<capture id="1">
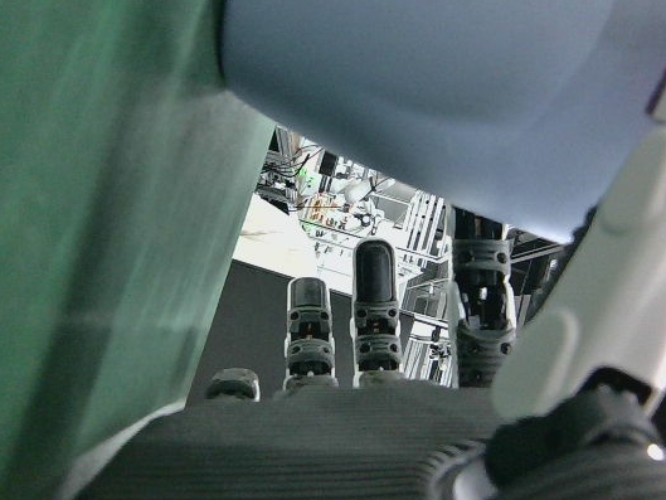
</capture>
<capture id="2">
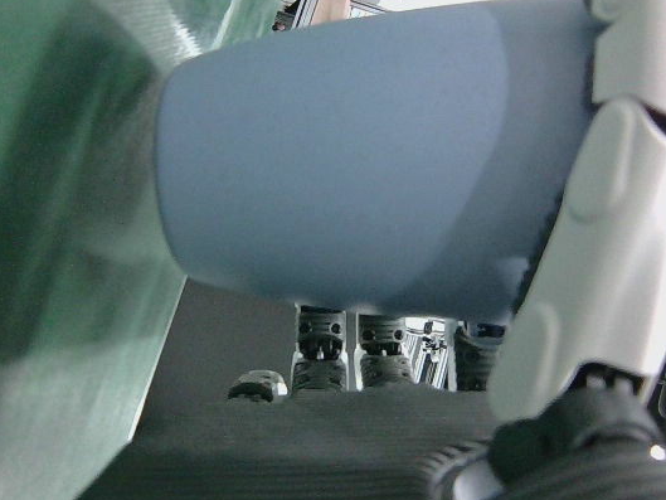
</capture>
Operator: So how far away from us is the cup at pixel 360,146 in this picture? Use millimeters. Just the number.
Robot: 99
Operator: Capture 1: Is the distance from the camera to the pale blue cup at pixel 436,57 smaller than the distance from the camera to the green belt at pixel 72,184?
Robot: no
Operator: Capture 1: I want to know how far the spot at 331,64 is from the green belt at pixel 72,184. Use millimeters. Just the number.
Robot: 48
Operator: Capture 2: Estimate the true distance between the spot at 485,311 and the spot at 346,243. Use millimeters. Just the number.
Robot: 30
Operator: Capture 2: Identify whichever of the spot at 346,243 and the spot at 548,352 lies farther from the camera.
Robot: spot at 346,243
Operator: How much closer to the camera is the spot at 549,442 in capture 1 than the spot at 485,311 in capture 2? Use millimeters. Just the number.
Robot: 43
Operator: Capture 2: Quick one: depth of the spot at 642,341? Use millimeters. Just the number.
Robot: 69
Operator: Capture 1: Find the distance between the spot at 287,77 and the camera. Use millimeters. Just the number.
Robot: 102
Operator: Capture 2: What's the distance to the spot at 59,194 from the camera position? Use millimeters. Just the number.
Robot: 94
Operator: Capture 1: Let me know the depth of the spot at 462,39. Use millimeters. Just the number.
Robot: 88
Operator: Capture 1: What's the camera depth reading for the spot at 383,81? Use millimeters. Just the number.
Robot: 95
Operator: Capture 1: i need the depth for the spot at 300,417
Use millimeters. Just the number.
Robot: 96
